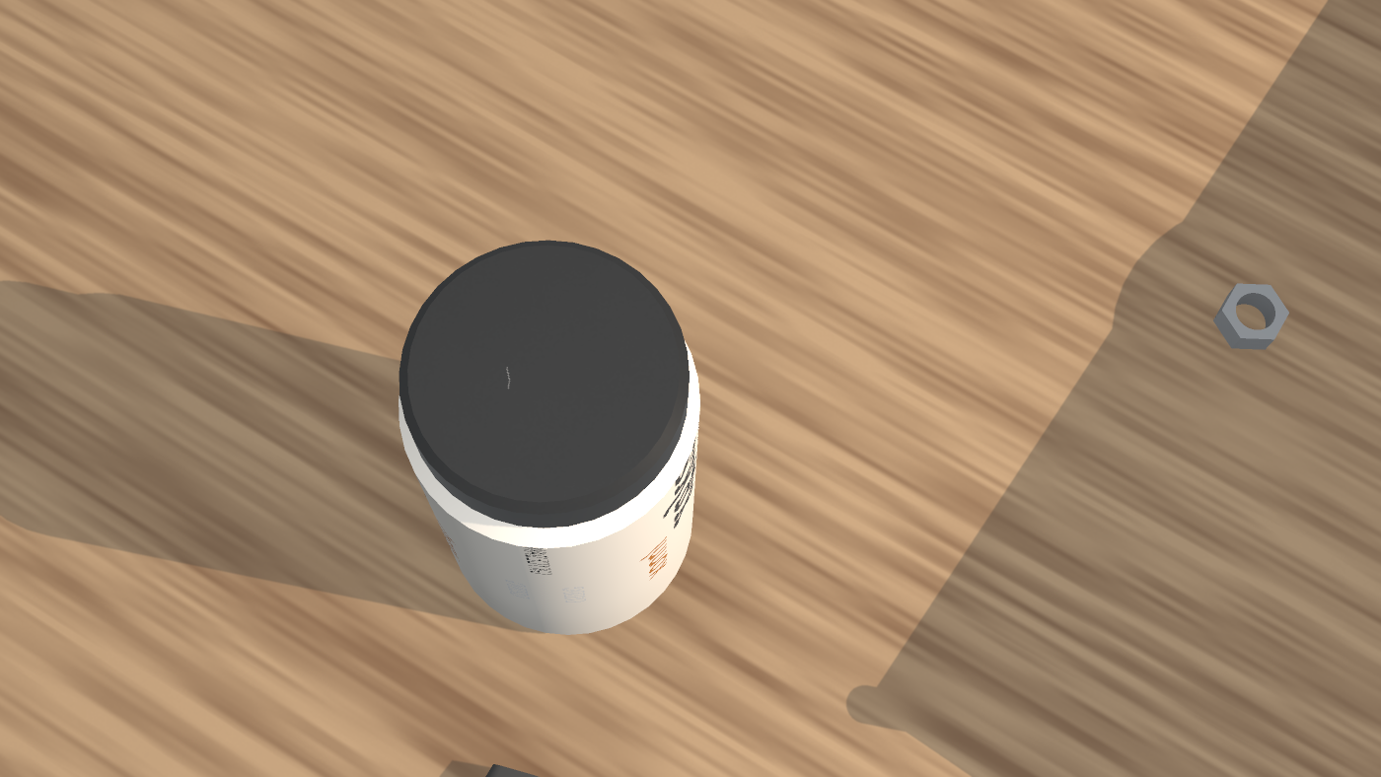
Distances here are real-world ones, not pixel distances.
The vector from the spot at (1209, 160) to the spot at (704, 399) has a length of 16.2 cm.
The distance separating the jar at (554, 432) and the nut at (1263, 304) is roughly 23.2 cm.
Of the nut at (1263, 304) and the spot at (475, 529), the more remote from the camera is the nut at (1263, 304).
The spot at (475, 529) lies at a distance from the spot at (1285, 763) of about 22.6 cm.
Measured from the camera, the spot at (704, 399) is 48.9 cm away.
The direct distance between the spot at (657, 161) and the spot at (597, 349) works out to 15.8 cm.
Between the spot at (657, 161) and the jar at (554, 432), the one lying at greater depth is the spot at (657, 161).
